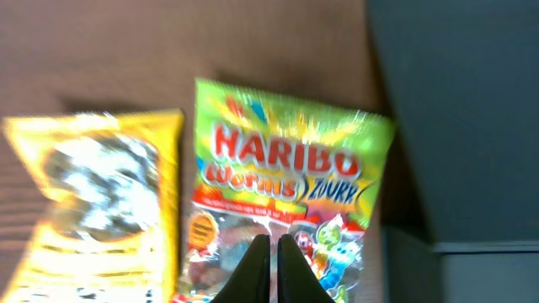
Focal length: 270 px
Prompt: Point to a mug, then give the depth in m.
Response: mug not found

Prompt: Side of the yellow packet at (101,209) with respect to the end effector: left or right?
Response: left

